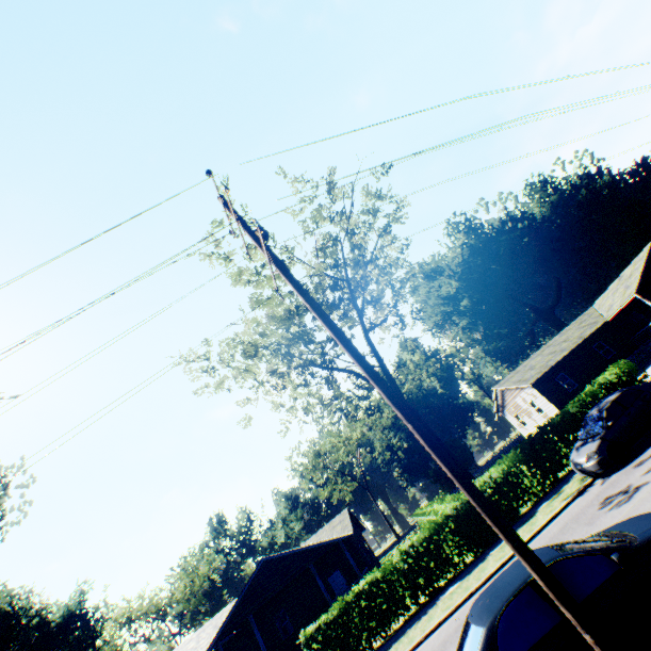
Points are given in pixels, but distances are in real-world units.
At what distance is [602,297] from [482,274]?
24404mm

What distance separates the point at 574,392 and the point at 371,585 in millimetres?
25527

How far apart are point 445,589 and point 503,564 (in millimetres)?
3696

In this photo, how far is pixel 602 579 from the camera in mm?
4760

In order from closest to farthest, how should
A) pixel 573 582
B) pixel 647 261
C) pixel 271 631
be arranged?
1. pixel 573 582
2. pixel 271 631
3. pixel 647 261

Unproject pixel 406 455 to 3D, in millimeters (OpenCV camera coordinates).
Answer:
(14031, 22735, 60079)

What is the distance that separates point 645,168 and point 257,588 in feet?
311

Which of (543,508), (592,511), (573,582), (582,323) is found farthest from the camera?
(582,323)

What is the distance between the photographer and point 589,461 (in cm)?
1258

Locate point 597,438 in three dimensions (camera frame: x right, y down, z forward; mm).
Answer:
(10095, 4201, 12804)

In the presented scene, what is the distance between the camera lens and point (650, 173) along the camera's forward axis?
2723 inches

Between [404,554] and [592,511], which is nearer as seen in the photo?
[592,511]

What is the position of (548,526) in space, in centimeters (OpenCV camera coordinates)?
(800, 725, 1242)

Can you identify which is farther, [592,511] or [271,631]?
[271,631]

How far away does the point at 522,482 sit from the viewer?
1660cm

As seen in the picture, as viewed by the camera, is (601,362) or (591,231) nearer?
(601,362)

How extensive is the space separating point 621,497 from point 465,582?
6.92 meters

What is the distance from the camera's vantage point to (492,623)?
488 centimetres

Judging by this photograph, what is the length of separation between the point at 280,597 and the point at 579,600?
1165 inches

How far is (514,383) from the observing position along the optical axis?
33395mm

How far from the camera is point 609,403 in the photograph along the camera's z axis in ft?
44.1

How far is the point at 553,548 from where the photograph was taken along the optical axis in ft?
18.1

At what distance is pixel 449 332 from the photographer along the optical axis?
5880cm
